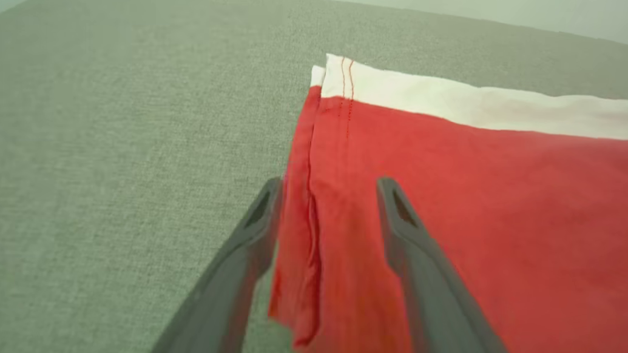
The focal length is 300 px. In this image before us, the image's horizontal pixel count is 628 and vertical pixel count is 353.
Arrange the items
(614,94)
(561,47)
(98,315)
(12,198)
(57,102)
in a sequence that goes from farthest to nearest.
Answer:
1. (561,47)
2. (614,94)
3. (57,102)
4. (12,198)
5. (98,315)

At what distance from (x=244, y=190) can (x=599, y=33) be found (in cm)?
70.2

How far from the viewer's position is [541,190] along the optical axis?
15.1 cm

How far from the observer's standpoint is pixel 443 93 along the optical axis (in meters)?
0.197

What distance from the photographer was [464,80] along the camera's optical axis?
0.713ft

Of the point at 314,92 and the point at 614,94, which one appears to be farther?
the point at 614,94

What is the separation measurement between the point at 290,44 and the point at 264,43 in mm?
20

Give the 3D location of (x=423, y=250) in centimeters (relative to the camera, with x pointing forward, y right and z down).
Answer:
(7.9, 3.0, 2.0)

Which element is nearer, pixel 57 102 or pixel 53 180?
pixel 53 180

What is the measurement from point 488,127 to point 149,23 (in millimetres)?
274

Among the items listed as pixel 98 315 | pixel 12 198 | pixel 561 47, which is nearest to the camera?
pixel 98 315

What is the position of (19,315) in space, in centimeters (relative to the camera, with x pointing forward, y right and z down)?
(11.2, -11.5, 5.4)

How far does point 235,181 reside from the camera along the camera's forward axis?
151 millimetres

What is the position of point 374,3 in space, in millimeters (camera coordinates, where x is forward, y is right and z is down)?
(498, 103, -296)

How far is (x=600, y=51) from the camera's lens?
28.8cm

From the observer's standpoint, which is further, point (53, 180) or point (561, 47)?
point (561, 47)

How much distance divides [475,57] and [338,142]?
171 mm

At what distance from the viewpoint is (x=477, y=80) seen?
0.220 m

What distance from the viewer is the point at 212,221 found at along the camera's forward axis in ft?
0.453

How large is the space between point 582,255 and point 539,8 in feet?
1.785

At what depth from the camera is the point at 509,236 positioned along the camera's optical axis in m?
0.135

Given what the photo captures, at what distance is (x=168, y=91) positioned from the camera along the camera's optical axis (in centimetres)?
18.9

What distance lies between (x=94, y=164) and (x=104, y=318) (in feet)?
0.260
